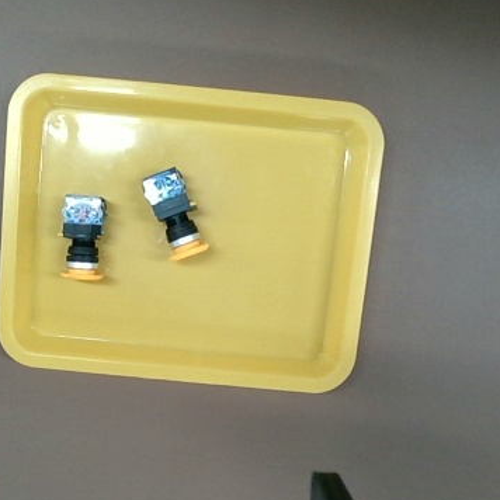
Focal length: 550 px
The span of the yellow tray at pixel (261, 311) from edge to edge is 33.5cm.
